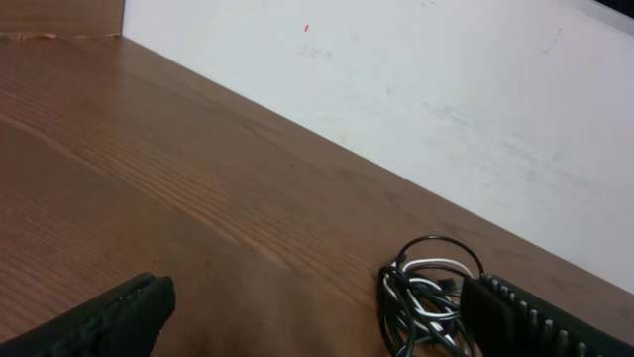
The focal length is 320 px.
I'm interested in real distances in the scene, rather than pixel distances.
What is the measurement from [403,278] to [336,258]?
0.078 metres

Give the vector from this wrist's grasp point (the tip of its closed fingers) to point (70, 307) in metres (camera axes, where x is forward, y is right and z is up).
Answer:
(0.120, -0.167, -0.053)

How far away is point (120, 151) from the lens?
0.355 metres

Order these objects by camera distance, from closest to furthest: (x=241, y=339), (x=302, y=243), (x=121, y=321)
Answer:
(x=121, y=321) → (x=241, y=339) → (x=302, y=243)

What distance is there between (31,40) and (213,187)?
0.383 metres

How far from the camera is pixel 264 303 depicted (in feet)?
0.906

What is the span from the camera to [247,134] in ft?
1.623

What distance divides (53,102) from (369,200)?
0.420 metres

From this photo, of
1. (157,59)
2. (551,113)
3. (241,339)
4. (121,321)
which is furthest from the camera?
(157,59)

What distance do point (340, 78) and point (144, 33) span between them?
0.377 metres

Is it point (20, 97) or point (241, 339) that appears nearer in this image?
point (241, 339)

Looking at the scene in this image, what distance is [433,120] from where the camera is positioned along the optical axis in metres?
0.539

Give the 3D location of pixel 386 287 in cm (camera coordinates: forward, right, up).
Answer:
(31.3, 6.6, -10.5)

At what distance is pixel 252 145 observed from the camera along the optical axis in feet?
1.565

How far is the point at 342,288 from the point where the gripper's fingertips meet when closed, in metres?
0.244

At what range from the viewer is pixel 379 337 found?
296 millimetres

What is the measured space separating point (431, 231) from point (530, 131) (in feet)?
0.761

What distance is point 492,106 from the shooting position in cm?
51.0

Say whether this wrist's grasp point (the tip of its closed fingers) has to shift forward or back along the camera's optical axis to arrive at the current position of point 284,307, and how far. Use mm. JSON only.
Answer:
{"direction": "forward", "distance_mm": 185}

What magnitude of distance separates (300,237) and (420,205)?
0.843 ft

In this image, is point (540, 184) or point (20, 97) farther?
point (540, 184)

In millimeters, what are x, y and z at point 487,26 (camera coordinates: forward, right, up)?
(467, 247, 224)

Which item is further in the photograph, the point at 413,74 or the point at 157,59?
the point at 157,59

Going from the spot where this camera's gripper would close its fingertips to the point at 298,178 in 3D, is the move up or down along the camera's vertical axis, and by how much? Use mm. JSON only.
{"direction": "up", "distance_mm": 35}

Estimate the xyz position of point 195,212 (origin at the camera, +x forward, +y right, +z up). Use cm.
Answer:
(32.6, -12.6, -3.4)

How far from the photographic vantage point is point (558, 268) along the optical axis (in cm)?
55.6

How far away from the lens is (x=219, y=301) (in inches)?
10.27
